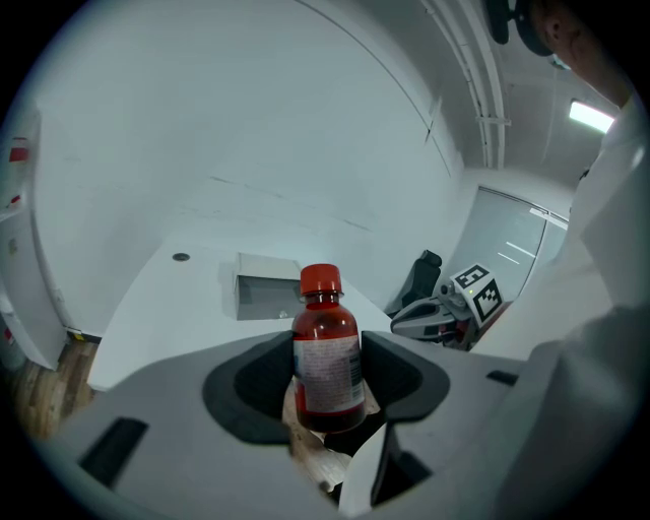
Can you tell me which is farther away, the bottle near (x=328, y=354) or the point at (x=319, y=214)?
point at (x=319, y=214)
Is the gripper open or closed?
The gripper is partly open, with its jaws on either side of a bottle.
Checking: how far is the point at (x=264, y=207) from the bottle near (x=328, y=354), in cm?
67.9
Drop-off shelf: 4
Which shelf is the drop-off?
The drop-off is shelf 4.
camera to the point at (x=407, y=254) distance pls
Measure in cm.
160.9
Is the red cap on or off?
On
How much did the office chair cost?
I can't tell the chair's price from the photo.
